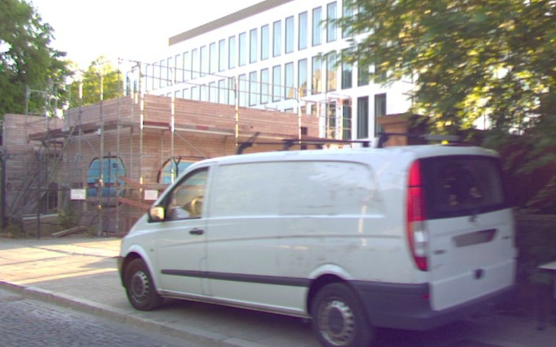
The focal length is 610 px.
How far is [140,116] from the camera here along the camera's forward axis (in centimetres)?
2082

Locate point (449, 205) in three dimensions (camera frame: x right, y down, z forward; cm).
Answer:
(150, 27, 514)

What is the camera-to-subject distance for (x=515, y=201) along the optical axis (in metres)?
5.78

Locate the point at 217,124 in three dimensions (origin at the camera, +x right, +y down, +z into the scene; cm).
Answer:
(-215, -177, 2358)

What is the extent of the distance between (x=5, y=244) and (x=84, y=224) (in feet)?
8.65

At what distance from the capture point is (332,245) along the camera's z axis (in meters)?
5.36

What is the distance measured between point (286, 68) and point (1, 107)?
70.8 feet

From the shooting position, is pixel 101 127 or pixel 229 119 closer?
pixel 101 127

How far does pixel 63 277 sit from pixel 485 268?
830 centimetres

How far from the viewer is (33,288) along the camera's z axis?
10.3m

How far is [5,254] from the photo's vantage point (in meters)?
16.6

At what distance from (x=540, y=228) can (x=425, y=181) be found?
7.87 ft

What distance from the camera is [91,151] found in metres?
24.4

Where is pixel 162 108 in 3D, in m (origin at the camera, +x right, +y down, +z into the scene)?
(-3.92, -2.21, 22.14)

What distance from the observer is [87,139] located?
24.7 metres

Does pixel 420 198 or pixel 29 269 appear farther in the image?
pixel 29 269

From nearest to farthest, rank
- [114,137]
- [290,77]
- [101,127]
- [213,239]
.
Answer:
[213,239] < [101,127] < [114,137] < [290,77]

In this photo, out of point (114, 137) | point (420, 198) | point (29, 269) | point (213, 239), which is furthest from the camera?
point (114, 137)

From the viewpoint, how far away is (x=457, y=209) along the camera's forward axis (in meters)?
4.92

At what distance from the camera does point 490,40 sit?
16.9ft

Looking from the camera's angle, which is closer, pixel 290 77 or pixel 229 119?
pixel 229 119

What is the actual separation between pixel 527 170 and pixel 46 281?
8633 millimetres

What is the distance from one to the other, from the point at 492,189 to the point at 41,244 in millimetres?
16055
